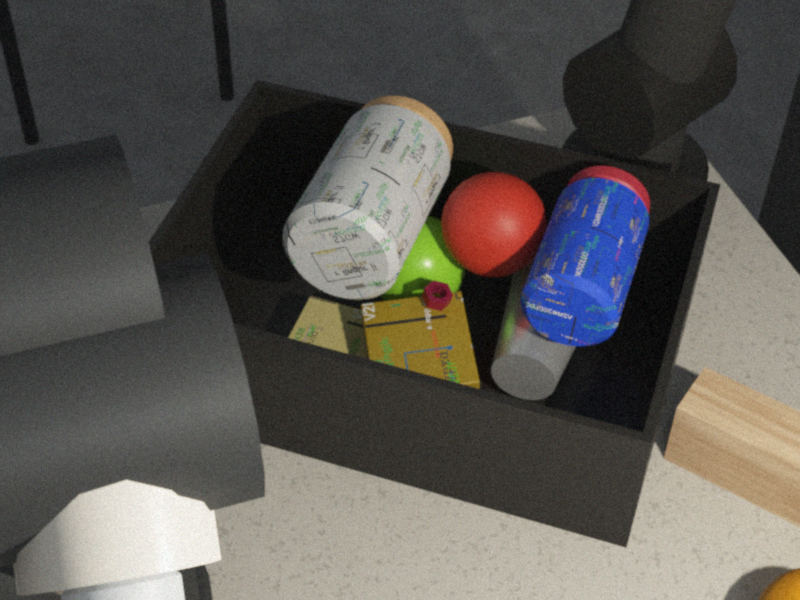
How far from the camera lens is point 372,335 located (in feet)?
3.338

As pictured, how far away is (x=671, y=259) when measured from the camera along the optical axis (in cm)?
110.1

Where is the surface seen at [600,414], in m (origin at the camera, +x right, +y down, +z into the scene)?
(0.151, 0.086, 1.036)

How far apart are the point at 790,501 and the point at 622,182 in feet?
0.851

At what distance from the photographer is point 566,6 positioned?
2901mm

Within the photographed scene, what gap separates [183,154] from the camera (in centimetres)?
256.0

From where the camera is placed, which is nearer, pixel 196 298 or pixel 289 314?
pixel 196 298

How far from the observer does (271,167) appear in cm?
117.7

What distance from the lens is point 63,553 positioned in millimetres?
529

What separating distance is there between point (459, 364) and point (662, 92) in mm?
273

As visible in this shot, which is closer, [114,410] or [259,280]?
[114,410]

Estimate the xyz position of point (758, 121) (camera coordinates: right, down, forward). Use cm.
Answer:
(69.1, -34.4, 264.9)

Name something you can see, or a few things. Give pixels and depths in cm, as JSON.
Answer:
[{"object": "jar", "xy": [587, 257], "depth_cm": 95.7}, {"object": "nut", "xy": [440, 290], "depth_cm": 103.2}]

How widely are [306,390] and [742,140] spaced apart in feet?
6.042

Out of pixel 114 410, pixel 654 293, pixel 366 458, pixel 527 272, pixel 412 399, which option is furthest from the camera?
pixel 654 293

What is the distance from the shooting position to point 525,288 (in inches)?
38.11

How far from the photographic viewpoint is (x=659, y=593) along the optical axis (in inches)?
36.79

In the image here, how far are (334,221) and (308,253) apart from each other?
4.1 centimetres
